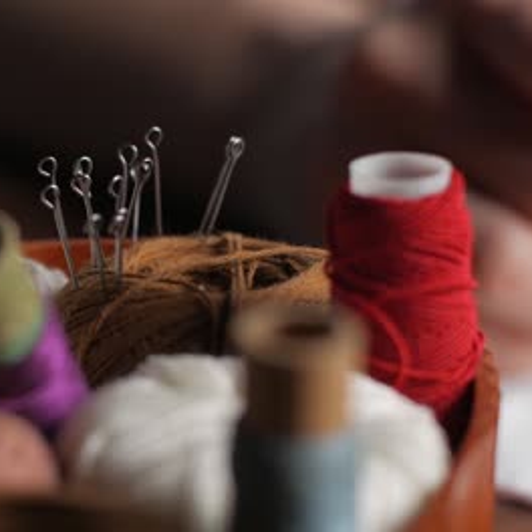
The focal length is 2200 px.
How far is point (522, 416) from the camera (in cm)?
53.6
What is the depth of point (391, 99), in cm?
57.4
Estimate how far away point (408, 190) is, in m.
0.38
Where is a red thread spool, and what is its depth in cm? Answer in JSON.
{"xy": [410, 275], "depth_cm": 37.7}
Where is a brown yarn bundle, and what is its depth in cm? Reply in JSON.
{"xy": [182, 297], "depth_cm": 41.0}
